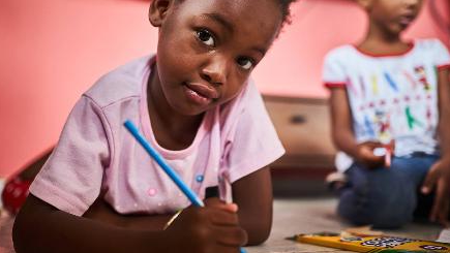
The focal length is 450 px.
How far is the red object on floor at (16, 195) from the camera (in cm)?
103.3
